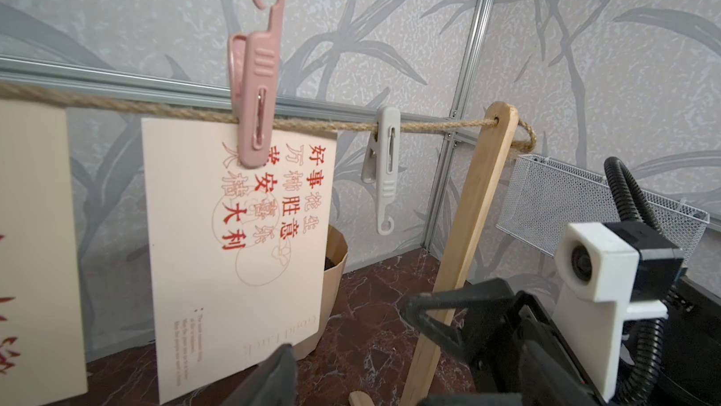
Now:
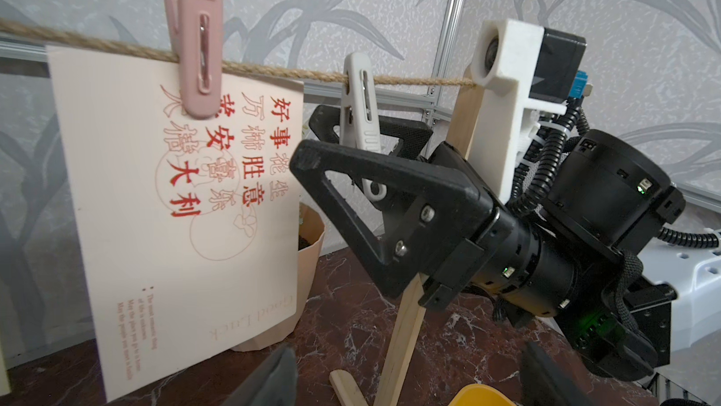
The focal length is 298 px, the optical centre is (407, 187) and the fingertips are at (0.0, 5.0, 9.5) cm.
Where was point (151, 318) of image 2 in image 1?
[199, 334]
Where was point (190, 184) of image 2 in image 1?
[239, 222]
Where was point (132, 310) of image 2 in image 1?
[185, 327]
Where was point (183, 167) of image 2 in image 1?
[234, 208]
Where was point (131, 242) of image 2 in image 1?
[189, 276]
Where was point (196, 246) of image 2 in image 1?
[240, 274]
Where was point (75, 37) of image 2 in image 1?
[161, 109]
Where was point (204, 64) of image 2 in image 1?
[259, 125]
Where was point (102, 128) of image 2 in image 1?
[175, 180]
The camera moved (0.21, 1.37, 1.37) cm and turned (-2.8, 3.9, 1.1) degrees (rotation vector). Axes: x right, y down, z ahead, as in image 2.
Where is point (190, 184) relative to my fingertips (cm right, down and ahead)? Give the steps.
In image 1: (239, 222)
Lens distortion: small, but non-square pixels can throw off triangulation
Depth ≈ 13.6 cm
Right of the camera = (x - centre x) * depth / focal length = (190 - 407) * 13.6 / 298 = -9.9 cm
Down from the camera = (y - centre y) * depth / focal length = (184 - 187) * 13.6 / 298 = -0.1 cm
From the fingertips = (right, down, depth) - fingertips = (-9.9, -0.1, 13.6) - (0.0, 5.0, 9.5) = (-9.9, -5.1, 4.1) cm
Between the fingers? no
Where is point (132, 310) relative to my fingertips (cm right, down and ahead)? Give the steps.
In image 1: (185, 327)
Lens distortion: small
With the camera's turn undone = (185, 327) rotated by (2.8, -3.9, -1.1) degrees = (160, 321)
Disparity in x = 160 - 132 = 28 px
Pixels from centre = 160 - 407 = -247 px
Depth = (focal length * move right - pixels from centre * move ahead) / disparity = (298 * 0.21 - (-247) * 1.37) / 28 = (62.58 - (-338.39)) / 28 = 400.97 / 28 = 14.3 cm
Right of the camera ≈ -13.3 cm
Down from the camera ≈ 5.5 cm
From the fingertips = (right, down, depth) - fingertips = (-13.3, 5.5, 14.3) - (0.0, 5.0, 9.5) = (-13.3, 0.5, 4.8) cm
Between the fingers? no
